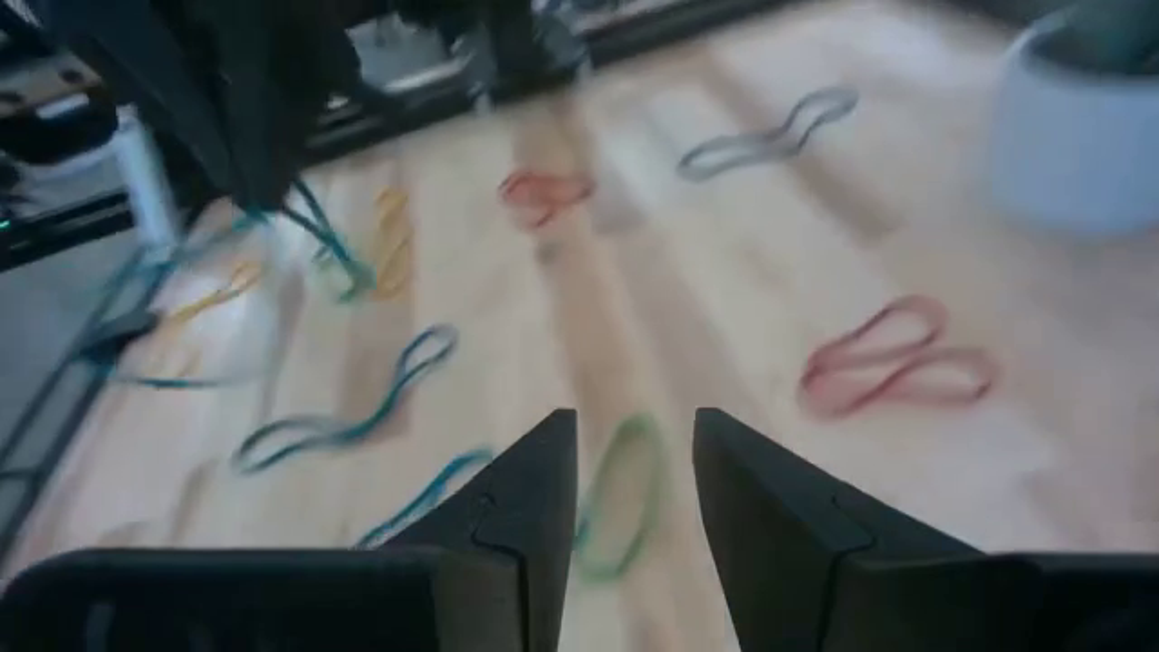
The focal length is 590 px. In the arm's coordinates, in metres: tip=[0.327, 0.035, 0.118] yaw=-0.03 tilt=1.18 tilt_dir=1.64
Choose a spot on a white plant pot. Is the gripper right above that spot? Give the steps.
White plant pot: at (1072, 171)
Going straight down, the gripper lands: below the picture
Gap right in the picture ~ 0.209 m
Gap up in the picture ~ 0.193 m
Picture right, in the arm's axes = (cos(yaw), sin(yaw)) = (cos(-0.03), sin(-0.03)) = (1.000, -0.030)
Picture up, in the arm's axes = (-sin(yaw), cos(yaw)) = (0.030, 1.000)
Move = gap right * picture right + gap up * picture up = 0.209 * (1.000, -0.030) + 0.193 * (0.030, 1.000) = (0.215, 0.187) m
Target = tip + move = (0.327, 0.035) + (0.215, 0.187) = (0.542, 0.222) m
Distance to move = sqrt(0.215**2 + 0.187**2) = 0.285 m
Lined up (within 0.02 m)? 0.285 >= 0.02, so no
